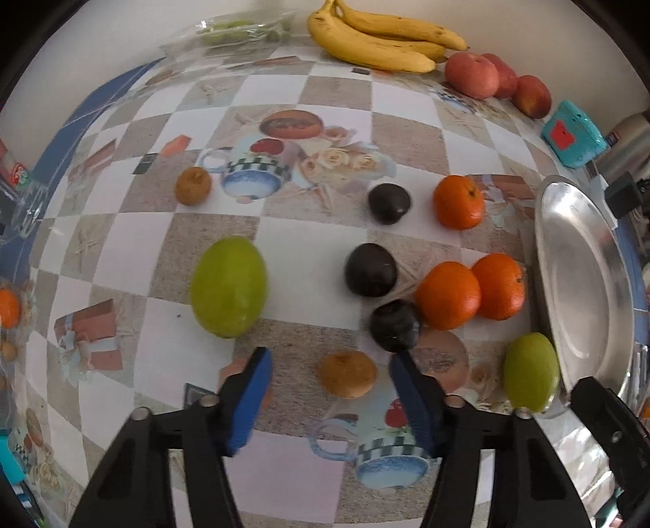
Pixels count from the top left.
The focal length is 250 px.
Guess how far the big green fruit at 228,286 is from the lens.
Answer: 10.0 centimeters
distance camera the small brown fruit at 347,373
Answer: 10.8 centimeters
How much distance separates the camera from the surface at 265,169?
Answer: 15.8 centimeters
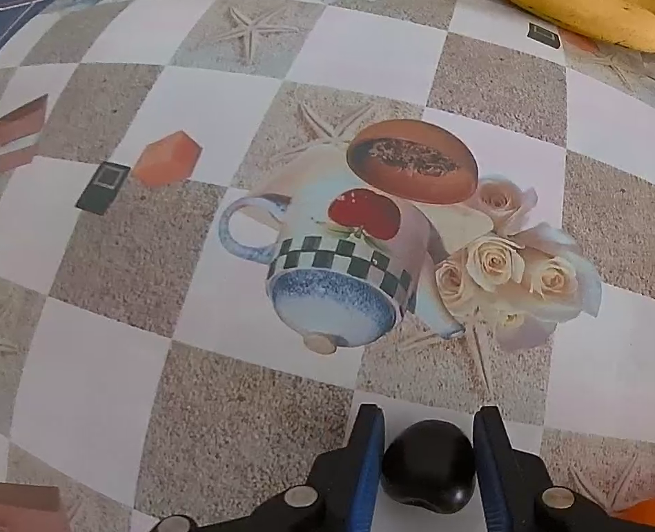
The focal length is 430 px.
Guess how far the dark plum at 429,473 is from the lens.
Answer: 9.8 centimeters
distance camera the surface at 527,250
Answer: 14.9 centimeters
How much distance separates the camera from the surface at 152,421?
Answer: 13.2 centimeters
